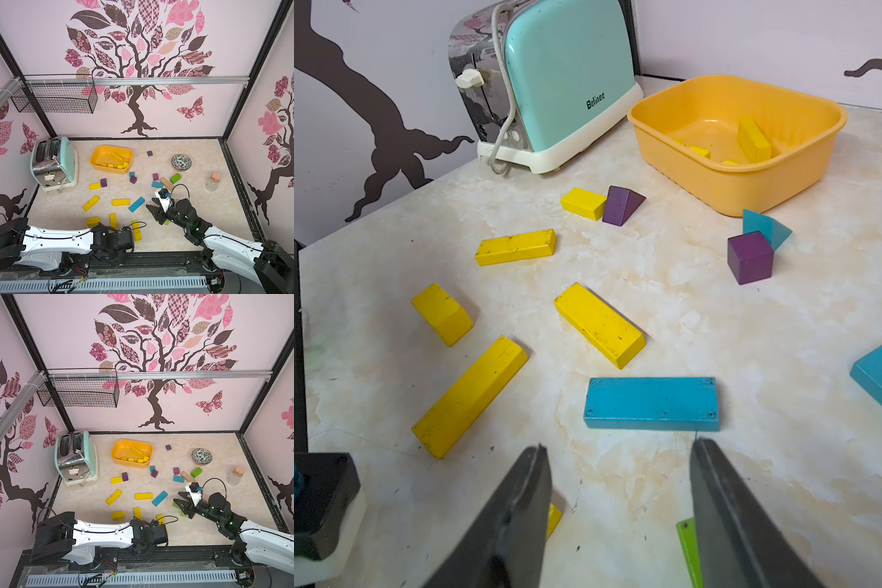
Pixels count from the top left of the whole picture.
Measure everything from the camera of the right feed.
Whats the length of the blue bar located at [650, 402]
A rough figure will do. 91mm.
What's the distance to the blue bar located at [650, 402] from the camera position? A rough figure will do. 238mm.
